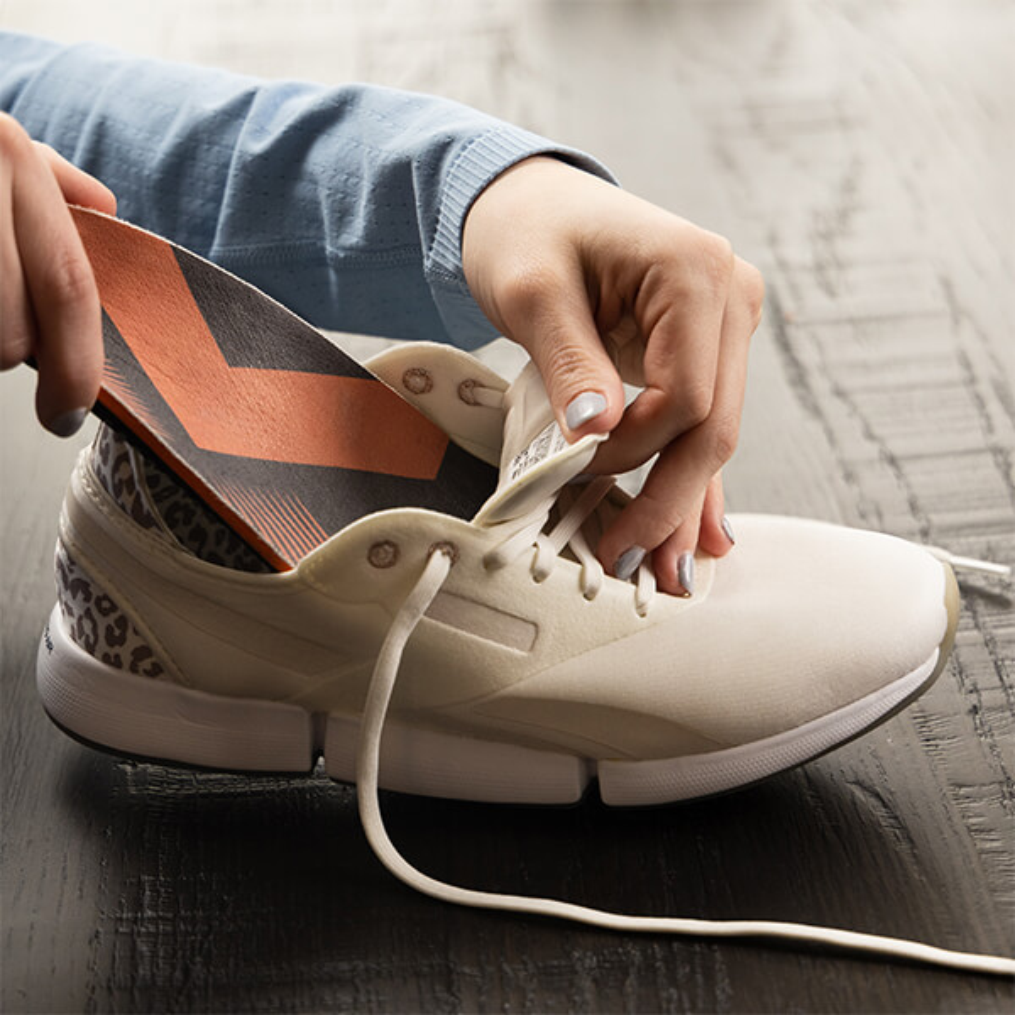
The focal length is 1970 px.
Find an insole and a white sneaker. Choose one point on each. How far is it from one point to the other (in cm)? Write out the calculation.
Insole: pixel (257, 401), depth ≈ 60.5 cm
White sneaker: pixel (486, 635), depth ≈ 56.2 cm
Difference in the image plane ≈ 9.8 cm
Depth difference = 60.5 − 56.2 = 4.3 cm
Straight-line distance = √(difference in the image plane² + depth difference²) = √(9.8² + 4.3²) = 10.7 cm
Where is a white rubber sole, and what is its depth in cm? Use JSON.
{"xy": [410, 750], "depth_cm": 57.5}
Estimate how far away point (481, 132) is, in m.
0.646
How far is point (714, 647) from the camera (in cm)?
57.3
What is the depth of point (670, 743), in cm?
57.0
